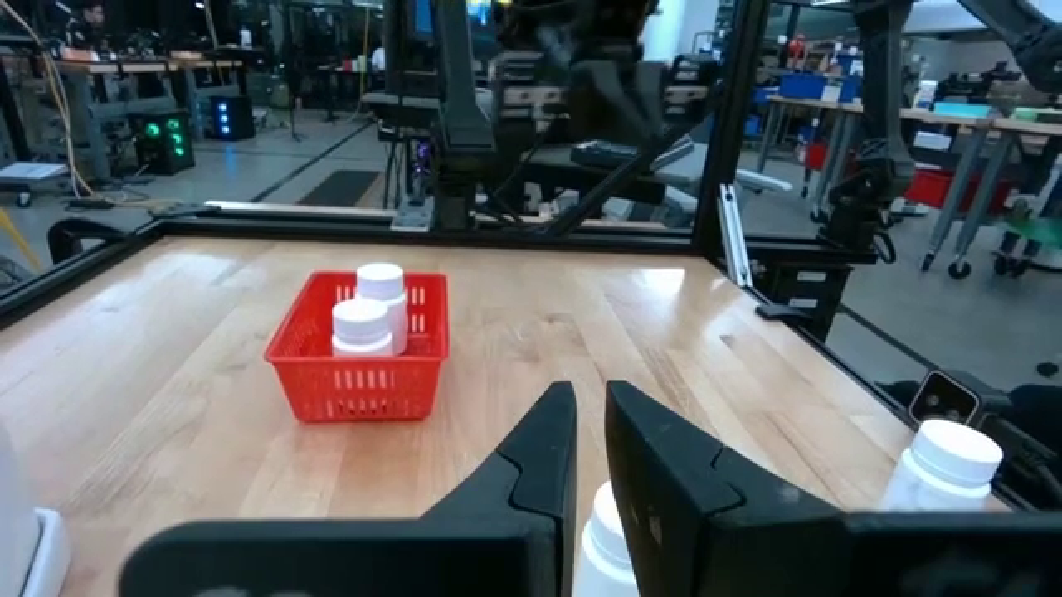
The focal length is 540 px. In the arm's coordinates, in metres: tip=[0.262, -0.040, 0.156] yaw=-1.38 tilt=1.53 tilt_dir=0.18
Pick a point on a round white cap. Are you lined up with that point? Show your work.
Round white cap: at (959, 455)
Where the gripper would land, going straight down: below the picture
Error right in the picture ≈ 0.216 m
Error up in the picture ≈ 0.127 m
Picture right, in the arm's axes = (cos(yaw), sin(yaw)) = (cos(-1.38), sin(-1.38)) = (0.190, -0.982)
Picture up, in the arm's axes = (-sin(yaw), cos(yaw)) = (0.982, 0.190)
Move = error right · picture right + error up · picture up = 0.216 · (0.190, -0.982) + 0.127 · (0.982, 0.190) = (0.166, -0.188) m
New position = tip + move = (0.262, -0.040) + (0.166, -0.188) = (0.428, -0.228) m
Distance to move = √(0.166² + (-0.188)²) = 0.251 m
Lined up (within 0.02 m)? 0.251 ≥ 0.02, so no
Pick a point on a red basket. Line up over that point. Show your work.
Red basket: at (341, 388)
Where the gripper would land, going straight down: below the picture
Error right in the picture ≈ -0.125 m
Error up in the picture ≈ 0.208 m
Picture right, in the arm's axes = (cos(yaw), sin(yaw)) = (cos(-1.38), sin(-1.38)) = (0.190, -0.982)
Picture up, in the arm's axes = (-sin(yaw), cos(yaw)) = (0.982, 0.190)
Move = error right · picture right + error up · picture up = -0.125 · (0.190, -0.982) + 0.208 · (0.982, 0.190) = (0.181, 0.162) m
New position = tip + move = (0.262, -0.040) + (0.181, 0.162) = (0.443, 0.122) m
Distance to move = √(0.181² + 0.162²) = 0.243 m
Lined up already (within 0.02 m)? 0.243 ≥ 0.02, so no
